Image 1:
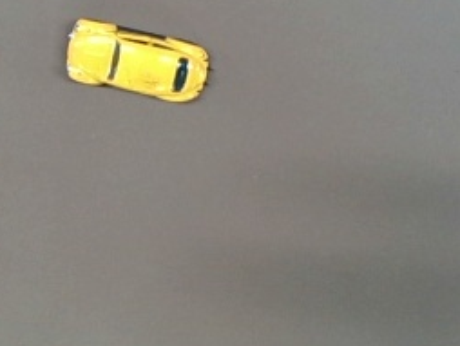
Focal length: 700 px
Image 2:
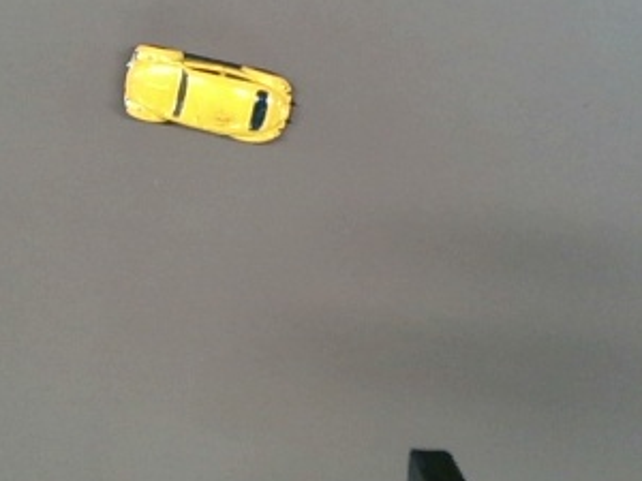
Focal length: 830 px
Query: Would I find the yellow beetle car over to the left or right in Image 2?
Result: Left
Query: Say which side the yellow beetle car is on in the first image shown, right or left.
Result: Left
